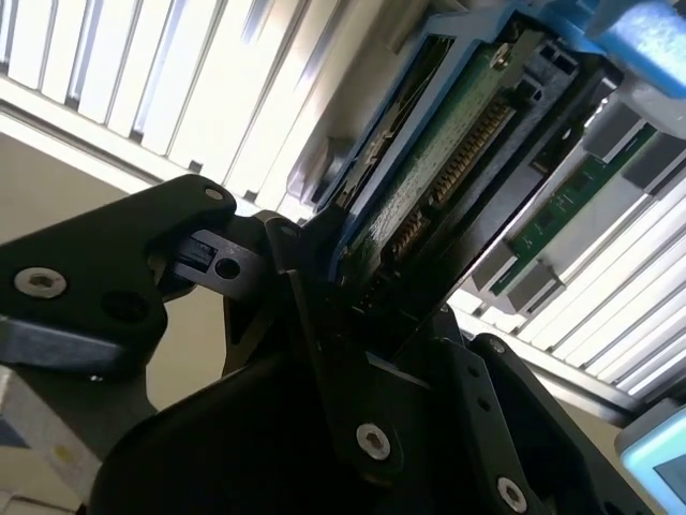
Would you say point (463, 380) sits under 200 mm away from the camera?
Yes
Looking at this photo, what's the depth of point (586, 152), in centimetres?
Close to 26.1 cm.
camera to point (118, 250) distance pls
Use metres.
About 0.080 m from the camera.
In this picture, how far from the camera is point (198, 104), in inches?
Depth: 10.3 in.
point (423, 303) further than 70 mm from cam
Yes
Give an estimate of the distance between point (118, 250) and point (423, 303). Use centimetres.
Around 7.3 cm, point to point.
